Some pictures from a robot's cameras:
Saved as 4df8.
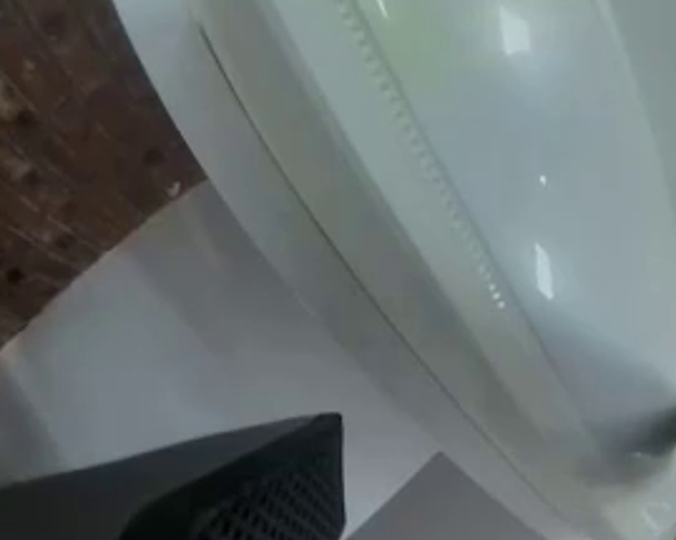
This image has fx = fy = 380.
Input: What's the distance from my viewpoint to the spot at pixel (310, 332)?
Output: 70.9 centimeters or so.
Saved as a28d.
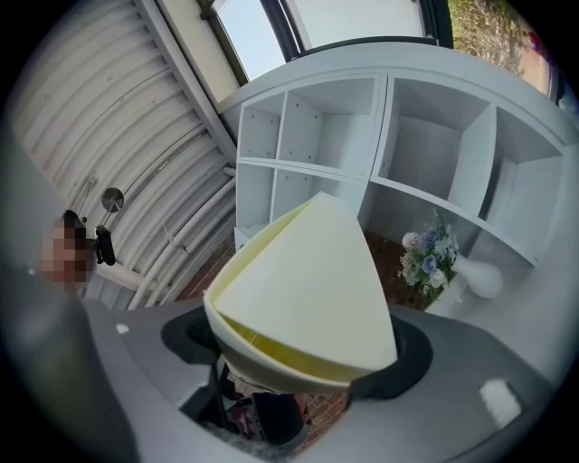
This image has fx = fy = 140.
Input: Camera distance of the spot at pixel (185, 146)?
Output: That's 107.3 centimeters.
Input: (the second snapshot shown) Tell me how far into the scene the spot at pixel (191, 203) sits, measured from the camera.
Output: Around 136.9 centimeters.
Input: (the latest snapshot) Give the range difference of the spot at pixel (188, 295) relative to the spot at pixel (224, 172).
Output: Estimated -29.8 centimeters.
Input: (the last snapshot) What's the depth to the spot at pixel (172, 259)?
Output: Approximately 111.0 centimeters.
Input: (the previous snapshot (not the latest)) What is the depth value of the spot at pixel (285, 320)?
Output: Roughly 71.8 centimeters.
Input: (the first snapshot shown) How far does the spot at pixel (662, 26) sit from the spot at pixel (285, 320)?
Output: Close to 68.9 centimeters.
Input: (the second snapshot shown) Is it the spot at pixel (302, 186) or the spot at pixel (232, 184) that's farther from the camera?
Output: The spot at pixel (232, 184), it's more distant.
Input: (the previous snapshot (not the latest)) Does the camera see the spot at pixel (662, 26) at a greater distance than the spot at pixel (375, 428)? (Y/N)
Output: N.
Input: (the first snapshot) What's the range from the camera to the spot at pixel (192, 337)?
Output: The spot at pixel (192, 337) sits about 72.7 centimeters away.
